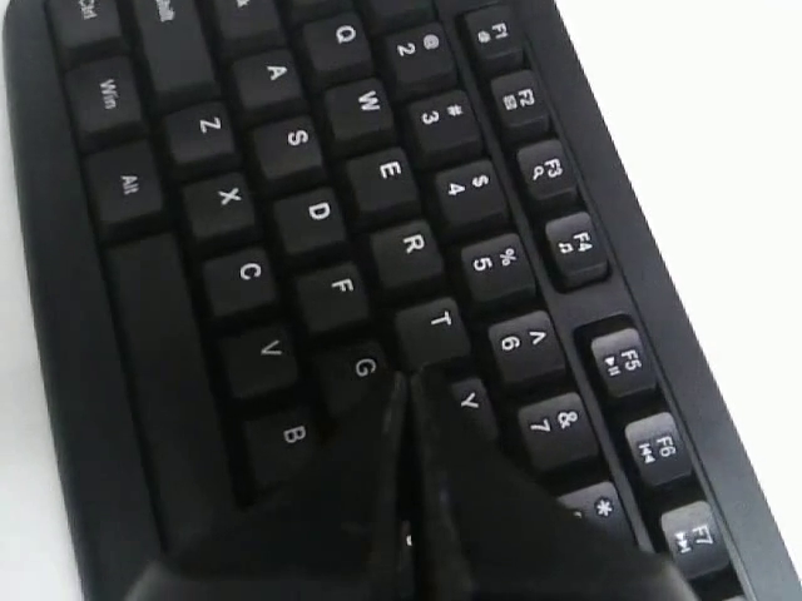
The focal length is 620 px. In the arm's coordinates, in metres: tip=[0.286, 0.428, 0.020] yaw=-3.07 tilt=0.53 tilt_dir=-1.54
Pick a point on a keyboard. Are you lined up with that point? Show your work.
Keyboard: pixel (313, 213)
Going straight down, the gripper lands at: (403, 441)
Offset right in the picture ≈ -0.021 m
Offset up in the picture ≈ 0.052 m
Picture right, in the arm's axes = (cos(yaw), sin(yaw)) = (cos(-3.07), sin(-3.07)) = (-0.997, -0.072)
Picture up, in the arm's axes = (-sin(yaw), cos(yaw)) = (0.072, -0.997)
Move = offset right × picture right + offset up × picture up = -0.021 × (-0.997, -0.072) + 0.052 × (0.072, -0.997) = (0.025, -0.050) m
Target = tip + move = (0.286, 0.428) + (0.025, -0.050) = (0.311, 0.378) m
Distance to move = √(0.025² + (-0.050)²) = 0.056 m
Lined up (within 0.02 m)? 0.056 ≥ 0.02, so no
